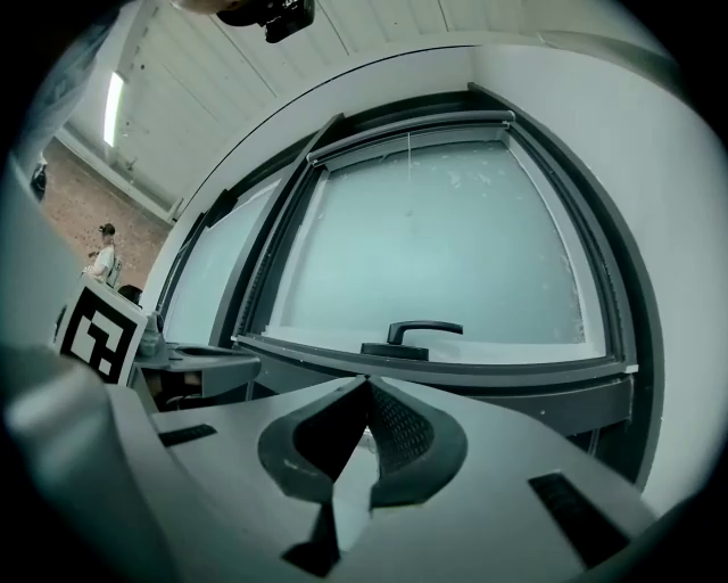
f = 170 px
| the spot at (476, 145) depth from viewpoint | 0.448m. |
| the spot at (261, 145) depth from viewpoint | 1.134m. |
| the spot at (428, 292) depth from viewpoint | 0.340m. |
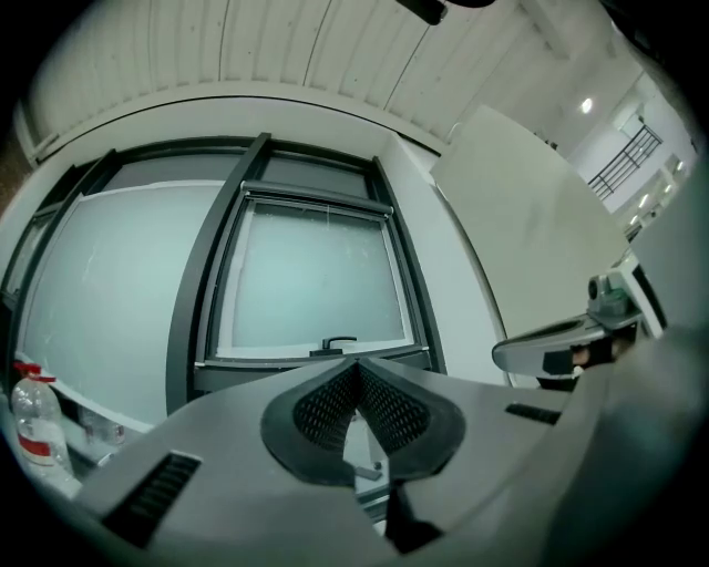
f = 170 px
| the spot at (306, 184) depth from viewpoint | 1.059m. |
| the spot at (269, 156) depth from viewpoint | 1.043m. |
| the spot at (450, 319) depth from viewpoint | 0.611m. |
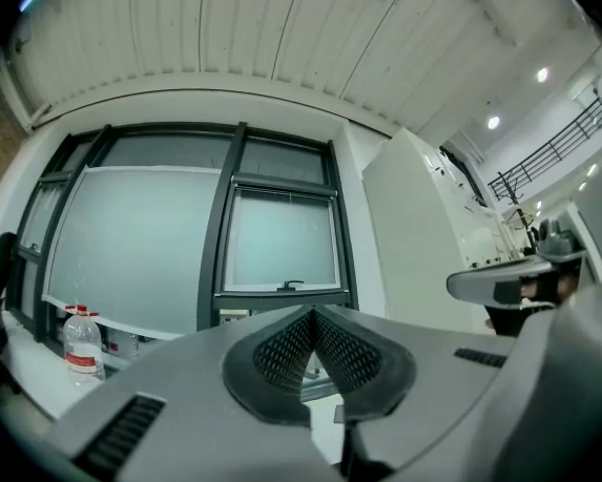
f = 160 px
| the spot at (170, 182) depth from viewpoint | 0.999m. |
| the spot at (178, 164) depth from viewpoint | 1.122m. |
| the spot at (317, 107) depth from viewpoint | 1.242m. |
